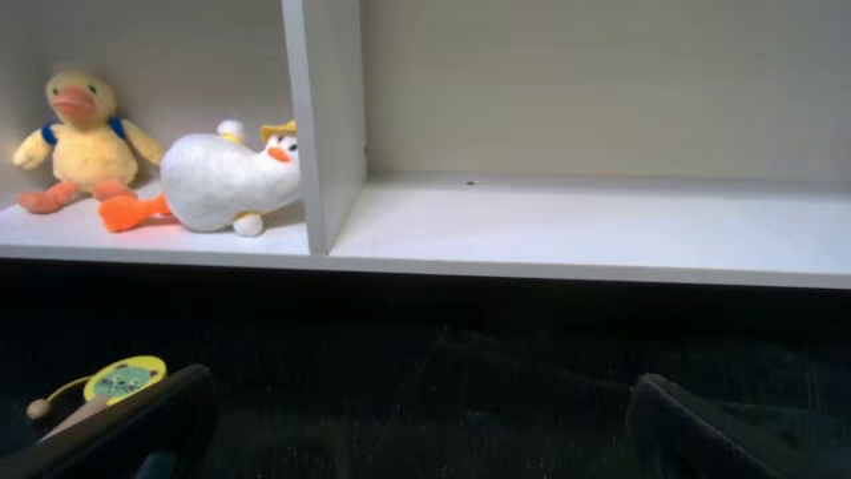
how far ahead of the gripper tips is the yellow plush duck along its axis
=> Close to 12.2 in.
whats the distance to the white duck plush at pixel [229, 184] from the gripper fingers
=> I'd put it at 11.6 in.
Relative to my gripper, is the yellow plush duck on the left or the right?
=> Left, as far as I can tell.
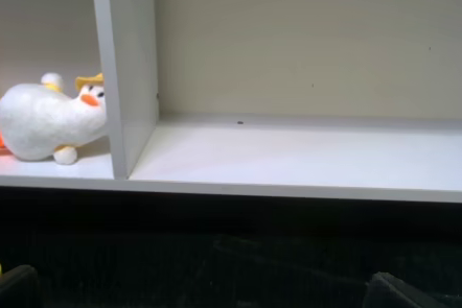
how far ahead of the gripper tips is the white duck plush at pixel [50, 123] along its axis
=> Close to 9.7 in.
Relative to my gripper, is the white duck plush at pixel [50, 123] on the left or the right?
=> Left, as far as I can tell.
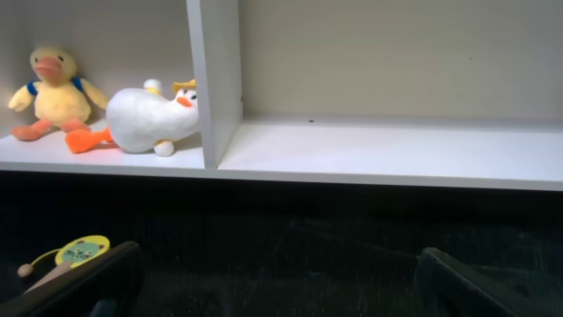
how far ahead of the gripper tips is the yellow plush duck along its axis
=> Close to 11.7 in.
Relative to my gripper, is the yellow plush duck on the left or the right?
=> Left, as far as I can tell.
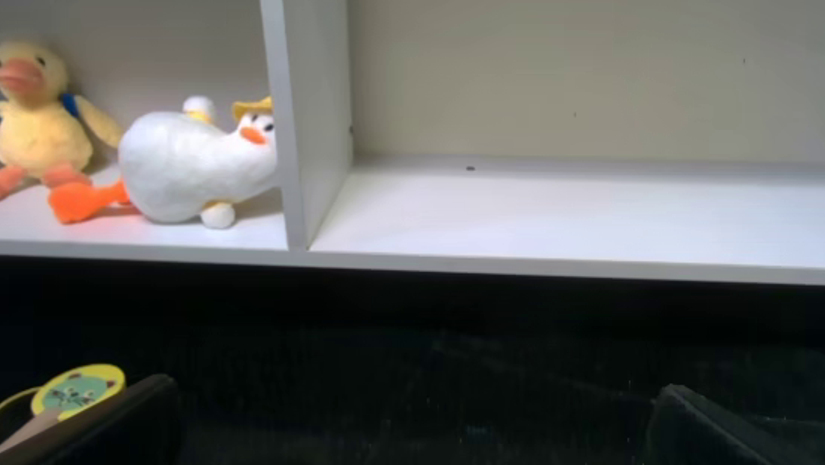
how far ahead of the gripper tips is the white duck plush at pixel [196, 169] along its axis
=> Close to 9.7 in.
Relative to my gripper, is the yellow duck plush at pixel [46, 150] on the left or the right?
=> Left, as far as I can tell.
